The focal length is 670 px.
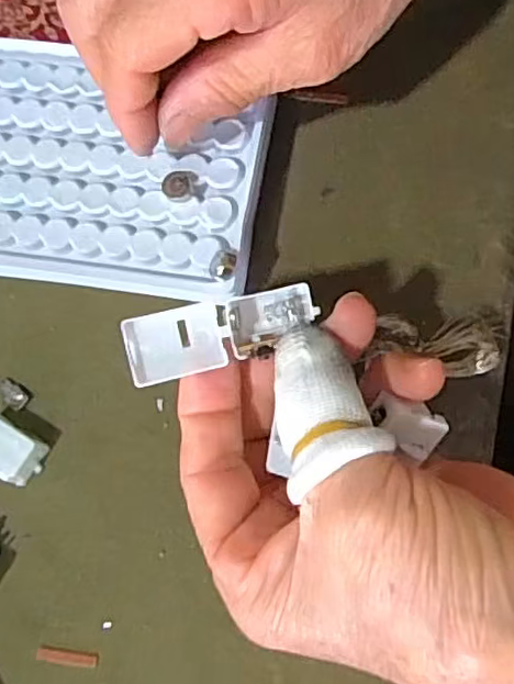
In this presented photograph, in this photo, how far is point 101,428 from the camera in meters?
0.256

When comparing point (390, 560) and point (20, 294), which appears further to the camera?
point (20, 294)

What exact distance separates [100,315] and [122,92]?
0.302ft

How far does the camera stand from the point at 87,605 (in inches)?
9.53

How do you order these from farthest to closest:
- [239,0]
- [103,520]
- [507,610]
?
[103,520]
[239,0]
[507,610]

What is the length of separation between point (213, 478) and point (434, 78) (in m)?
0.188

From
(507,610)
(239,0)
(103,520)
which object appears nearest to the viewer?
(507,610)

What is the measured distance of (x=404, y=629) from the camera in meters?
0.154

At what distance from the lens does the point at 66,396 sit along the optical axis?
0.854 feet

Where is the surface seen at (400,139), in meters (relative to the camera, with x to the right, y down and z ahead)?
(0.058, -0.082, 0.269)

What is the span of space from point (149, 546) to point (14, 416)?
7.3 cm

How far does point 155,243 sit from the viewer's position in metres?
0.248

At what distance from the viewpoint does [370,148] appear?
269 millimetres

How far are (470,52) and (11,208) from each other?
195 mm

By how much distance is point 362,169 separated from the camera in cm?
26.8

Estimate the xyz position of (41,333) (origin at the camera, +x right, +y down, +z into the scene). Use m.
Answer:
(-0.086, -0.004, 0.267)

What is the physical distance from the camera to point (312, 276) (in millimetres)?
261

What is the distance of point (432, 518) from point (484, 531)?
0.014 meters

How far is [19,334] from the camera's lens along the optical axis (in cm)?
26.8

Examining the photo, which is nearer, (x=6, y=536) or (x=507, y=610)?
(x=507, y=610)

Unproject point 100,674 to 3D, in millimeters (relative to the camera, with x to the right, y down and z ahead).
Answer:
(-55, 116, 235)

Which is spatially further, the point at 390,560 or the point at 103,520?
the point at 103,520

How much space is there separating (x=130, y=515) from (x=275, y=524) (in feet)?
0.258
